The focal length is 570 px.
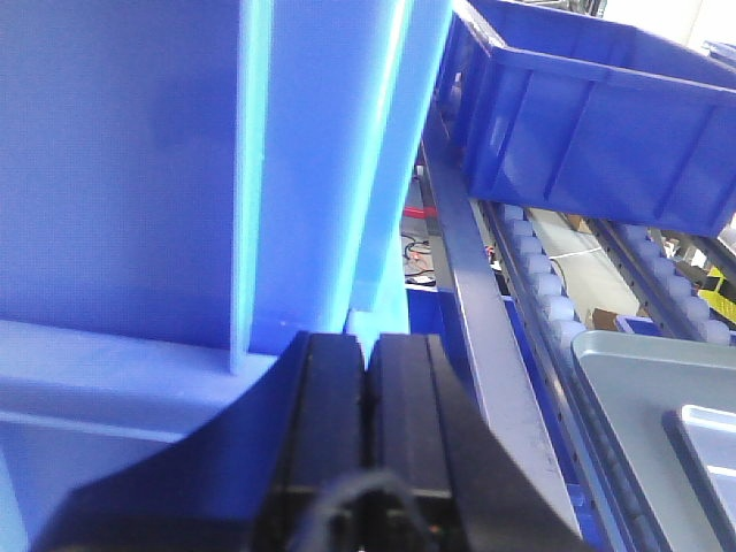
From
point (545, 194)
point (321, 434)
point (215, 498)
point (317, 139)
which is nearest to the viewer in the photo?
point (215, 498)

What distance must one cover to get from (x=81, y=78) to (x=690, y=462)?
17.09 inches

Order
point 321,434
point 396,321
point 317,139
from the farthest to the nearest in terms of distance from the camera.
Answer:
point 396,321, point 317,139, point 321,434

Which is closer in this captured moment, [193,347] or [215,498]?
[215,498]

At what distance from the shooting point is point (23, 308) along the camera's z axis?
151 millimetres

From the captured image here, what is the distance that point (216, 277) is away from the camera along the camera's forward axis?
143mm

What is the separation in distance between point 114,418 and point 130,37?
0.090 meters

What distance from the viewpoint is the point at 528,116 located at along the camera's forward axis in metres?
0.595

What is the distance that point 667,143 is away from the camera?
60.8cm

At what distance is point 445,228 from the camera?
1.894 feet

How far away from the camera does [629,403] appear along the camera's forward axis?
1.415ft

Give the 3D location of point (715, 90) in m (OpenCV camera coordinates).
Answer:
(0.366, -0.162, 0.583)

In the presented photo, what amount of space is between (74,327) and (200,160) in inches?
2.48

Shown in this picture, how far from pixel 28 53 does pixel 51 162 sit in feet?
0.078

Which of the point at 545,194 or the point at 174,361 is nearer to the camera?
the point at 174,361

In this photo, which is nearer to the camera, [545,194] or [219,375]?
[219,375]

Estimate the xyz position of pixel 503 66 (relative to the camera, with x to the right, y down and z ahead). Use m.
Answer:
(0.151, -0.187, 0.583)

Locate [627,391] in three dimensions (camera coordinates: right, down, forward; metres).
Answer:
(0.212, 0.110, 0.447)

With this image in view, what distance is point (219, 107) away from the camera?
4.79 inches

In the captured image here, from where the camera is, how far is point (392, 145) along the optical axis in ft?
0.544

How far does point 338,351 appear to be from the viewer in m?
0.111

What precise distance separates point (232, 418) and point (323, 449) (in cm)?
1.4

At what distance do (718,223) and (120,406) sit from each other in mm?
678
